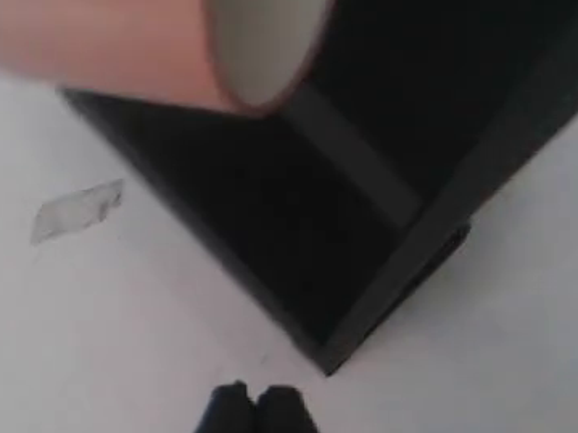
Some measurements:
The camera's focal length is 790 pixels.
The camera is separated from the spot at pixel [184, 153] by 42.7 centimetres.
The actual distance between the spot at pixel [81, 123] and the spot at pixel [79, 388] is close to 15.4 centimetres.
The spot at pixel [210, 78] and the spot at pixel [184, 153] are 24.0 centimetres apart.
From the spot at pixel [92, 29] to the spot at pixel [289, 382] it is 24.3 centimetres.
The spot at pixel [92, 29] lies at roughly 19.2 centimetres from the camera.
